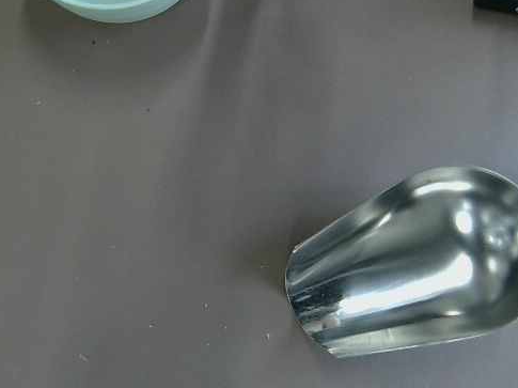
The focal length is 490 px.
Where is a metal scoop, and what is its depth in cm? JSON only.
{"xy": [439, 262], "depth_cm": 29.5}
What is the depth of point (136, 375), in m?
0.31
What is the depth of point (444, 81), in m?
0.34
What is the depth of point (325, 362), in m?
0.31
